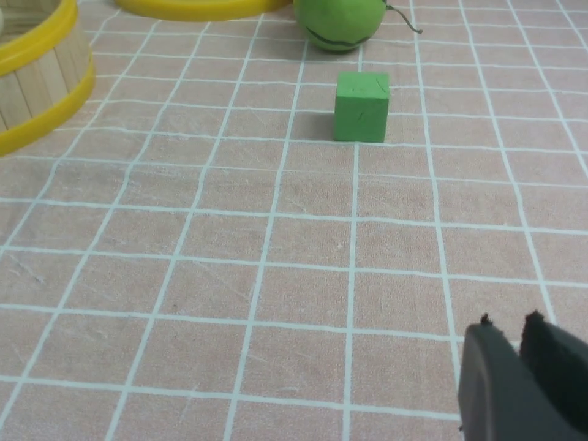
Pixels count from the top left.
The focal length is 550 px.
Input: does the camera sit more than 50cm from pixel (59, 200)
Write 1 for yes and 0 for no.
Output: 0
